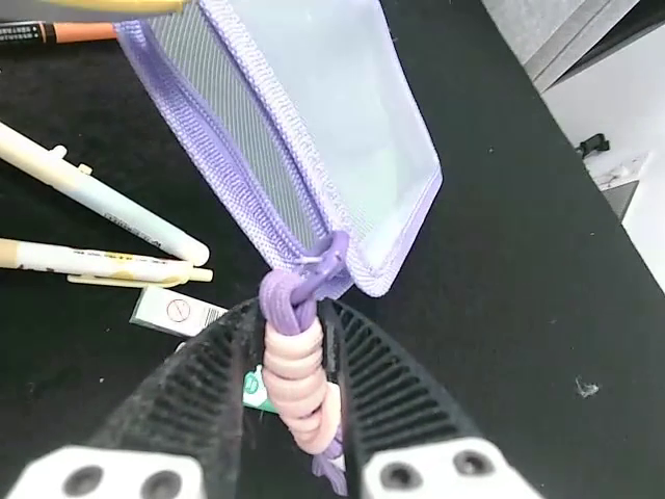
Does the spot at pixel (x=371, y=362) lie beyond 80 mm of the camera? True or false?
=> True.
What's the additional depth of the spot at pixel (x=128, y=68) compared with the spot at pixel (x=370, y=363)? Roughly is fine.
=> Depth difference is 126 mm.
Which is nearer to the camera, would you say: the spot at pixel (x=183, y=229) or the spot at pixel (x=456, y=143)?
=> It looks like the spot at pixel (x=183, y=229) is nearer.
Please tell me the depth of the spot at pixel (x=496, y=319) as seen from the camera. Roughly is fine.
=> That's 304 mm.
